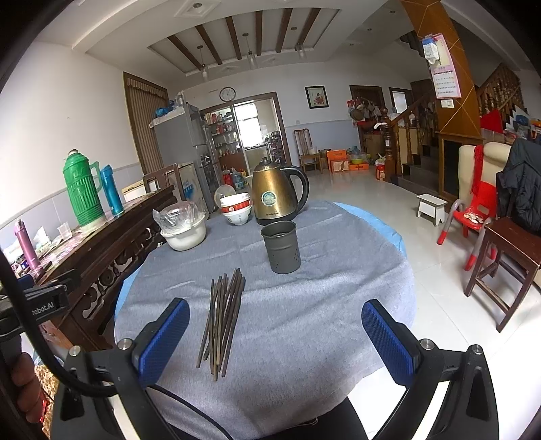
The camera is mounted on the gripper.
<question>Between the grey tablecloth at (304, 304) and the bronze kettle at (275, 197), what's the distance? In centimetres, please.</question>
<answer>41.3</answer>
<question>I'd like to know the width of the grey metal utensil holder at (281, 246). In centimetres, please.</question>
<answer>7.1</answer>
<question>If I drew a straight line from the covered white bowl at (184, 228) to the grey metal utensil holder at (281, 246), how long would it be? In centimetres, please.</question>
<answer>38.7</answer>
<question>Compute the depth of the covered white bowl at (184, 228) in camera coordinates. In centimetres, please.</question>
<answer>65.6</answer>
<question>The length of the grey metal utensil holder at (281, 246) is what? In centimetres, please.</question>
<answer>12.5</answer>
